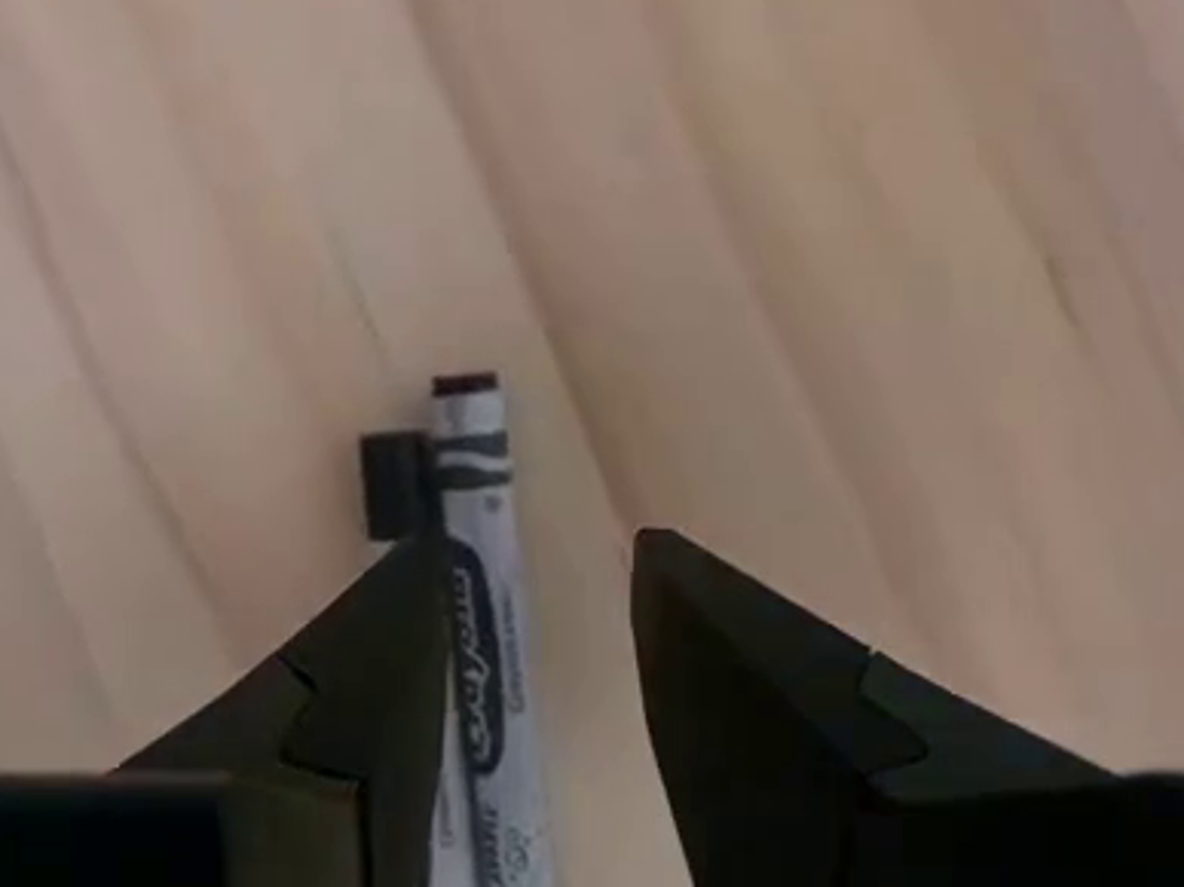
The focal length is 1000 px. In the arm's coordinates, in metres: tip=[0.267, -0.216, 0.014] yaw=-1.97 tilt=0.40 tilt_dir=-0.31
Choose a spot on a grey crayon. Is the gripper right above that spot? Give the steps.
Grey crayon: at (478, 601)
Spot straight below the gripper: (539, 544)
Error right in the picture: about -0.007 m
Error up in the picture: about -0.006 m
Picture right, in the arm's axes = (cos(yaw), sin(yaw)) = (cos(-1.97), sin(-1.97)) = (-0.389, -0.921)
Picture up, in the arm's axes = (-sin(yaw), cos(yaw)) = (0.921, -0.389)
Move = error right * picture right + error up * picture up = -0.007 * (-0.389, -0.921) + (-0.006) * (0.921, -0.389) = (-0.003, 0.009) m
New position = tip + move = (0.267, -0.216) + (-0.003, 0.009) = (0.264, -0.207) m
Length of the move = sqrt((-0.003)^2 + 0.009^2) = 0.009 m
Lined up (within 0.02 m)? 0.009 < 0.02, so yes
